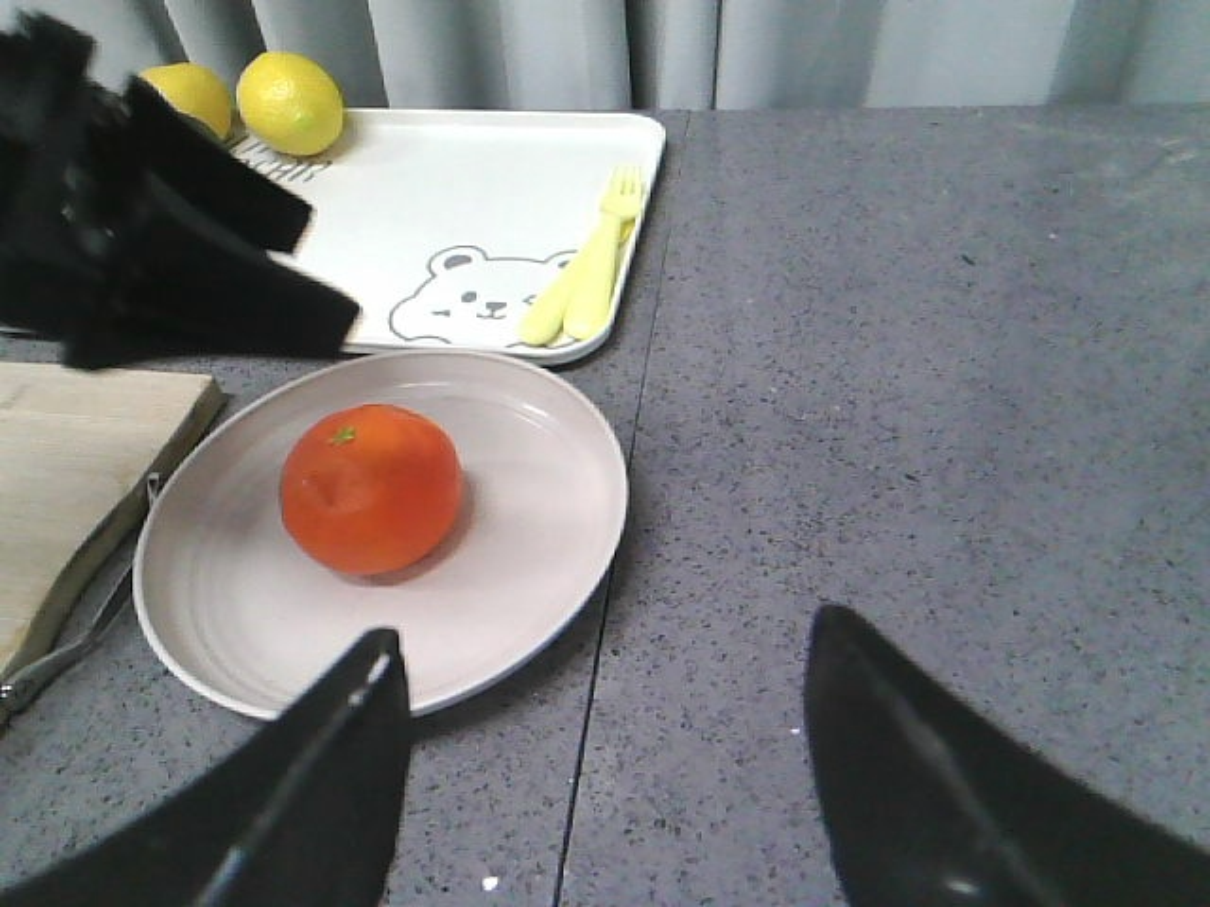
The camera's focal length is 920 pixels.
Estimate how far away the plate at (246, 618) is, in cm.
36.6
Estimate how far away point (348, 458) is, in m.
0.352
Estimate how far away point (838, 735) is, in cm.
11.4
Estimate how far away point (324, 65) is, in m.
0.715
